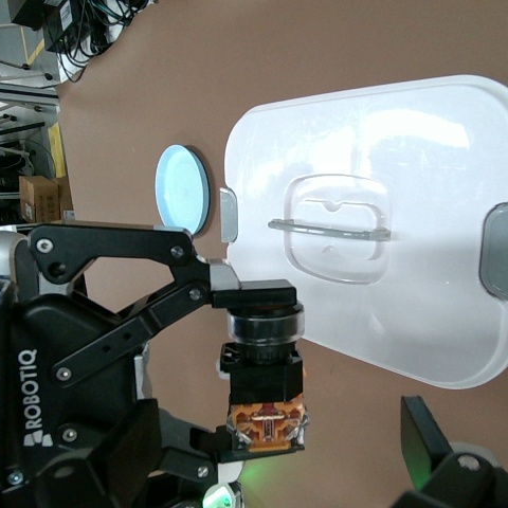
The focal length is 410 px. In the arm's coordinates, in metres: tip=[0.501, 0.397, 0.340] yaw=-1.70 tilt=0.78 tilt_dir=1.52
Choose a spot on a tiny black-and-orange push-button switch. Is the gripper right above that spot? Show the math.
Tiny black-and-orange push-button switch: at (266, 373)
Where the gripper would land: (469, 306)
Error right in the picture ≈ -0.019 m
Error up in the picture ≈ 0.005 m, ignoring height (the point only appears below the landing spot because of the viewpoint)
Picture right, in the arm's axes = (cos(yaw), sin(yaw)) = (cos(-1.70), sin(-1.70)) = (-0.129, -0.992)
Picture up, in the arm's axes = (-sin(yaw), cos(yaw)) = (0.992, -0.129)
Move = error right * picture right + error up * picture up = -0.019 * (-0.129, -0.992) + 0.005 * (0.992, -0.129) = (0.007, 0.018) m
Target = tip + move = (0.501, 0.397) + (0.007, 0.018) = (0.508, 0.415) m
Distance to move = sqrt(0.007^2 + 0.018^2) = 0.019 m
Lined up (within 0.02 m)? 0.019 < 0.02, so yes
